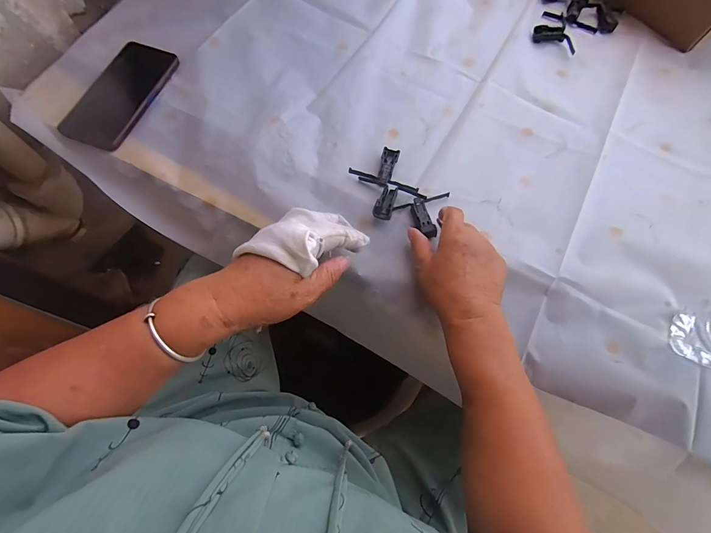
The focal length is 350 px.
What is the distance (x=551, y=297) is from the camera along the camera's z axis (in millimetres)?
371

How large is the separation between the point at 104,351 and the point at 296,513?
17.2 centimetres

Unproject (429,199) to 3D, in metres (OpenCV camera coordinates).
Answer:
(0.086, -0.078, 0.403)

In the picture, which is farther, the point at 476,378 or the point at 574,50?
the point at 574,50

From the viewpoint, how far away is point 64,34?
0.536 meters

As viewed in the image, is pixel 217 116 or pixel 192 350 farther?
pixel 217 116

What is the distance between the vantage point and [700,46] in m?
0.521

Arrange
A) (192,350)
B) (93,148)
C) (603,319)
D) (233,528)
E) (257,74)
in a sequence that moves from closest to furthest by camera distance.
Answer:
(233,528) < (192,350) < (603,319) < (93,148) < (257,74)

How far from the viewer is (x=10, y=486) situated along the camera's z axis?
0.573 feet

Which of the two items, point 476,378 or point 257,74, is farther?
point 257,74

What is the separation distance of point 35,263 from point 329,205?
68.2cm

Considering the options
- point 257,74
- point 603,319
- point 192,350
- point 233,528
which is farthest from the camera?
point 257,74

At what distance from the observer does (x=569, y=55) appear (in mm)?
506

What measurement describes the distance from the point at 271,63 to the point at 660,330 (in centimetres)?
57.0

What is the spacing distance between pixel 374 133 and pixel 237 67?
0.689ft

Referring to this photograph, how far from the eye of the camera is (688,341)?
1.172 ft

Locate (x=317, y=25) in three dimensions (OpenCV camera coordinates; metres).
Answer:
(-0.056, -0.357, 0.515)

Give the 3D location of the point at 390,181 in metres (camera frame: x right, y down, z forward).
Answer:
(0.041, -0.100, 0.411)

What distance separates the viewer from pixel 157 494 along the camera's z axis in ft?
0.642

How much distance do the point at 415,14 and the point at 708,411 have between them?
23.72 inches

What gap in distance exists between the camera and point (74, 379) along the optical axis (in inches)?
9.35

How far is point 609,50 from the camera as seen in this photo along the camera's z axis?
0.512m

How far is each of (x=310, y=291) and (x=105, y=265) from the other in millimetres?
784
